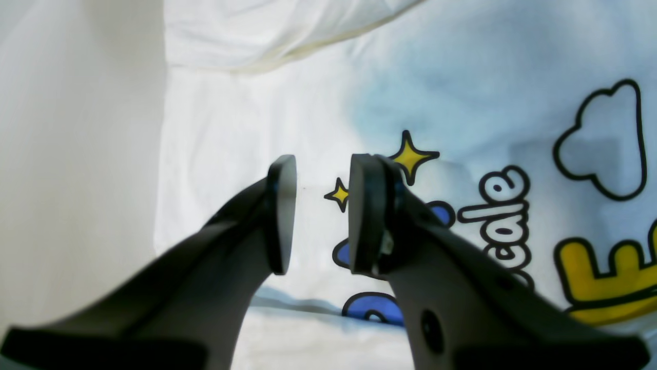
Input: Which of the surface at [99, 318] and the surface at [620, 56] is the camera farther from?
Output: The surface at [620, 56]
Input: Taking depth into account, what's the distance between the surface at [99, 318] and the surface at [620, 56]? A rough figure will do.
Output: 213 mm
Input: Find the depth of the surface at [447, 325]. A rough figure will do.
Output: 68 mm
